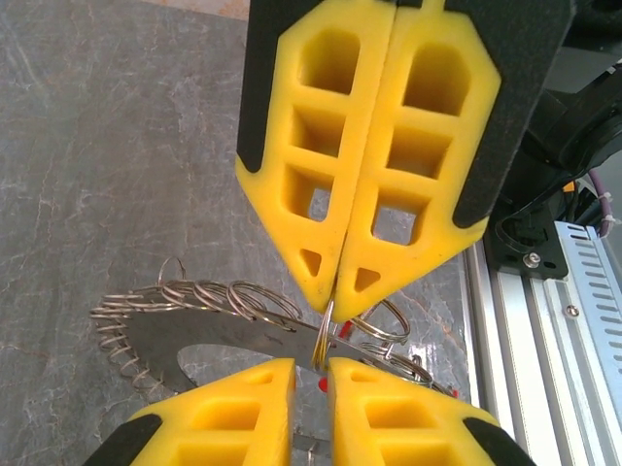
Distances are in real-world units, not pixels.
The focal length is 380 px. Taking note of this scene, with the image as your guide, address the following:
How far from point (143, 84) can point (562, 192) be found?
1.522 ft

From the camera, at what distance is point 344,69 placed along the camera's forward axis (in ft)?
0.246

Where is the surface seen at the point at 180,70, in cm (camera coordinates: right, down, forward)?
(-14.9, -19.3, 44.9)

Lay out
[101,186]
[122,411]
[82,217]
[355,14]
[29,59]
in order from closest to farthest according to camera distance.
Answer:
1. [355,14]
2. [122,411]
3. [82,217]
4. [101,186]
5. [29,59]

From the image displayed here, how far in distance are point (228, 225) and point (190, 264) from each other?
0.157ft

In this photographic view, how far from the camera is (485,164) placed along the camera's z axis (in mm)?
65

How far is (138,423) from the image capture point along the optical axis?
62 millimetres

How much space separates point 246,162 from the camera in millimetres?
78

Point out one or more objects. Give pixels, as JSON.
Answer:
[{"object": "keyring", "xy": [249, 302]}]

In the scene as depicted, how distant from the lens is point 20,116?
37.5 cm

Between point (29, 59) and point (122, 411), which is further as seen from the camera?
point (29, 59)

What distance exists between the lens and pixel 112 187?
13.30 inches

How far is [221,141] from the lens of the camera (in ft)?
1.273

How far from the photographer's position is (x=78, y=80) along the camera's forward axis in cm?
41.7

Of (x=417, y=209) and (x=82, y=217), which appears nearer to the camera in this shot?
(x=417, y=209)

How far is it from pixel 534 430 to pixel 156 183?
1.166 feet

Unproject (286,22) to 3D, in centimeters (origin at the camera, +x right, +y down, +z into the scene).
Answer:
(-0.4, -3.8, 6.7)

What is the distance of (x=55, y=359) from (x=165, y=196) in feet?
0.498
